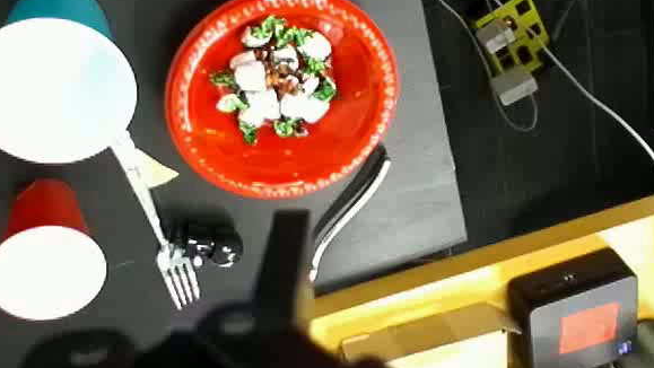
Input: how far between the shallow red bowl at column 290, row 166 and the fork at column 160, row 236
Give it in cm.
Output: Approx. 13.4 cm.
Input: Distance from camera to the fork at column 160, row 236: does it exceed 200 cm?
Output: No.
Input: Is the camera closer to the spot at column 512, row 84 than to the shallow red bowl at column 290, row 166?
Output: No.
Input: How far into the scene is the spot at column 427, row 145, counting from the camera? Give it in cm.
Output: Approx. 76.2 cm.
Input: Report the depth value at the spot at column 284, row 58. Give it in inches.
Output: Approx. 25.4 in.
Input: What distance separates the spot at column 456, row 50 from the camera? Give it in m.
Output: Approx. 1.662 m.
